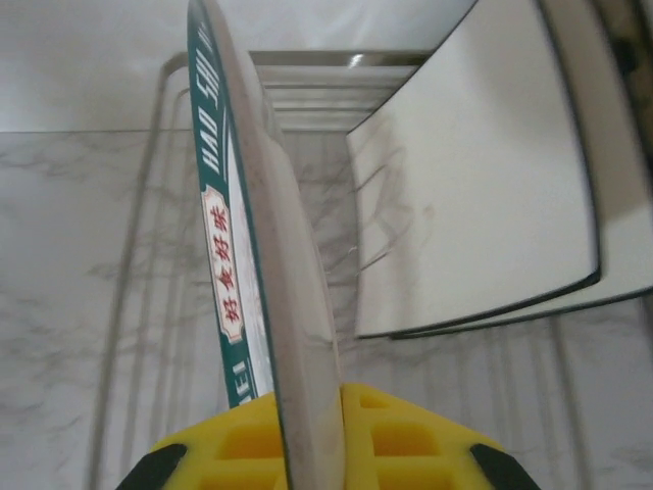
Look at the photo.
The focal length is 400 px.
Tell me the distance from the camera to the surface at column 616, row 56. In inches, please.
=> 9.0in
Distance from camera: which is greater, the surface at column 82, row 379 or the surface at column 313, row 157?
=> the surface at column 313, row 157
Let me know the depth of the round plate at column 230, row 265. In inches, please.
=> 7.5in
